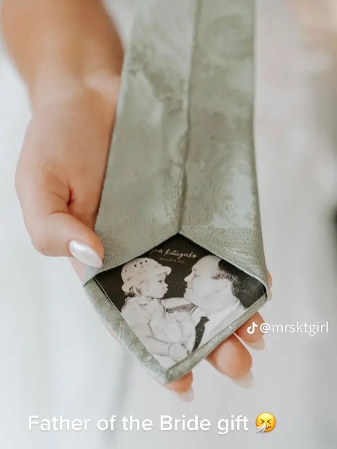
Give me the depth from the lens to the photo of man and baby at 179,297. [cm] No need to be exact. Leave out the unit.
36

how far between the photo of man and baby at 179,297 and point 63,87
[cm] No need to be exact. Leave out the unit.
15

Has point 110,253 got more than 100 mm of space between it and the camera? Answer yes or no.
yes

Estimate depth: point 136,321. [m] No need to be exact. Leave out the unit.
0.35

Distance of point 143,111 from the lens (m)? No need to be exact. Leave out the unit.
0.43

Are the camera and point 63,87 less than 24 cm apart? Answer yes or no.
no

